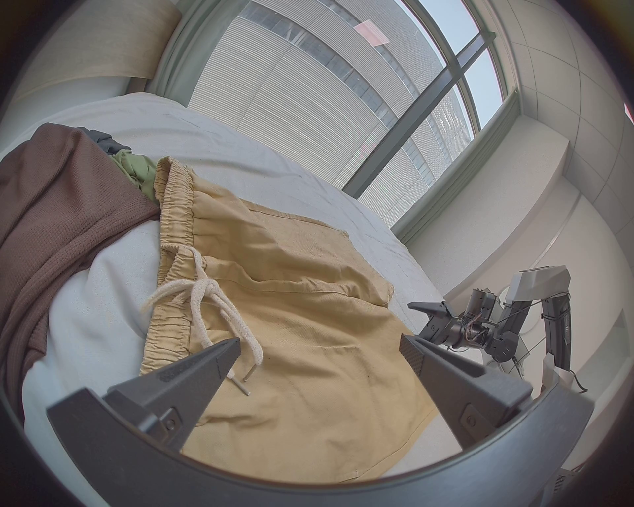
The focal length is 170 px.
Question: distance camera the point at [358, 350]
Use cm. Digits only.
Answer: 21.0

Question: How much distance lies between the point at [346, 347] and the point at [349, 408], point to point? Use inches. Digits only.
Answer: 2.9

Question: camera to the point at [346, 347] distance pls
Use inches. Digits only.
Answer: 8.0

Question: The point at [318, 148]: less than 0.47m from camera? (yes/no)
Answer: No

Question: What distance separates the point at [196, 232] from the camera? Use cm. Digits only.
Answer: 13.6

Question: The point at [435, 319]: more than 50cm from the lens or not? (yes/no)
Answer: No

